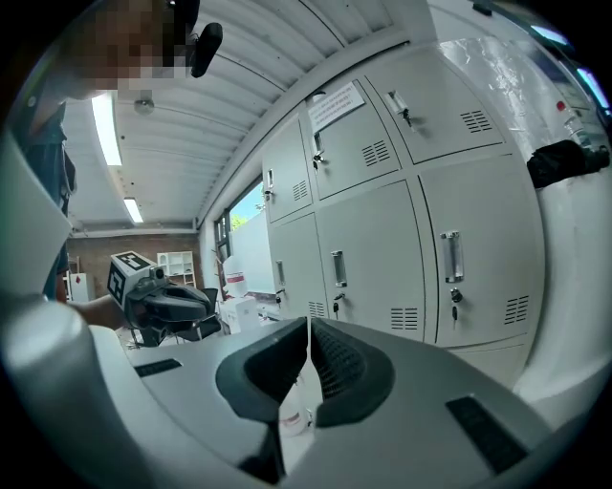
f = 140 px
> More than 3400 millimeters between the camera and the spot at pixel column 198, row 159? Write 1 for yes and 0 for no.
0
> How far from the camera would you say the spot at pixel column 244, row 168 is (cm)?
192.8 centimeters
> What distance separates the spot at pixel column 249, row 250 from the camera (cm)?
246.0 centimeters
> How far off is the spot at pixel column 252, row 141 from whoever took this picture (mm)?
1628 millimeters
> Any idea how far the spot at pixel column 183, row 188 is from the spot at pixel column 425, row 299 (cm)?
379.8 centimeters
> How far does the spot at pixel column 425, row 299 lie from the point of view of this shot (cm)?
29.3 centimeters
